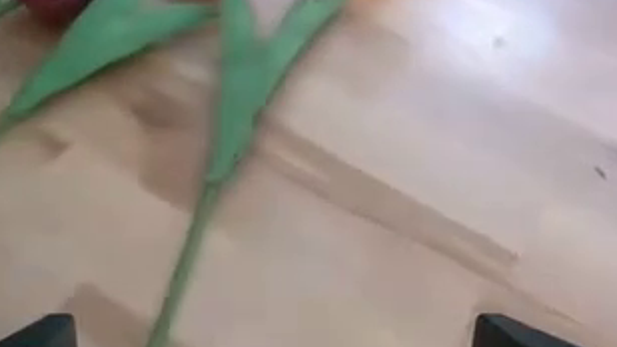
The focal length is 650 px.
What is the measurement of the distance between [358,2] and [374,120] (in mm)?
69

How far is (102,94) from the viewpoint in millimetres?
281

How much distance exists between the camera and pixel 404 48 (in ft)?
1.029

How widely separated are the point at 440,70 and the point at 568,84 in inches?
2.27

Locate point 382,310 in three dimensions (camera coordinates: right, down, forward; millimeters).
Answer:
(27, 51, 245)

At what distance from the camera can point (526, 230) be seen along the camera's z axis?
27.0 cm

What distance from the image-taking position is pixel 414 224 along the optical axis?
0.872ft

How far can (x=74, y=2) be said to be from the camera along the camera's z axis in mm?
280

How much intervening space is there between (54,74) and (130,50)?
0.113 ft

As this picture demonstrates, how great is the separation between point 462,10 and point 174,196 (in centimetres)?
16.8

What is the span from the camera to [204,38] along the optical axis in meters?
0.303

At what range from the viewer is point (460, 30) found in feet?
1.060

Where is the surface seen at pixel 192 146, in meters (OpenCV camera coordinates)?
(-0.049, -0.011, 0.272)

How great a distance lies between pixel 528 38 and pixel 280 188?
5.68 inches

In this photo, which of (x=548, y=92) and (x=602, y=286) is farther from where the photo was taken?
(x=548, y=92)

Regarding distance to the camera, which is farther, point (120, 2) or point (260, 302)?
point (120, 2)

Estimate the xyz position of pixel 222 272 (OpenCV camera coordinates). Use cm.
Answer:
(-3.3, 3.8, 24.5)

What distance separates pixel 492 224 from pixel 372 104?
0.072 meters

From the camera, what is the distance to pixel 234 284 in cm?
24.3

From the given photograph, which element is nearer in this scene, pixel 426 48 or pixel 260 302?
pixel 260 302

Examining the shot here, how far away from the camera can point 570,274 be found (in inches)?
10.33
